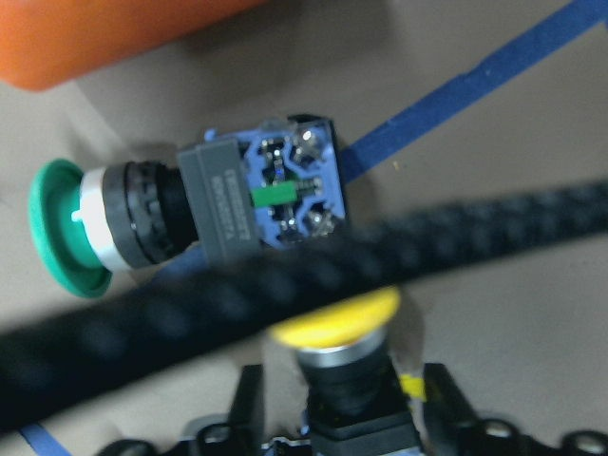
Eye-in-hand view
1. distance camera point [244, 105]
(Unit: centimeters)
about 13.2 cm
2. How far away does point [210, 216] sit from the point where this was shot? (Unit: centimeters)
about 11.1 cm
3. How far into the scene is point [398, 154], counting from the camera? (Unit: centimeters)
about 13.8 cm
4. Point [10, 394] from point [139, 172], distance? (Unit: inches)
about 2.3 in
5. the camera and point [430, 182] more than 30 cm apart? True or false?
false
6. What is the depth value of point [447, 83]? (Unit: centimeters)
about 13.3 cm
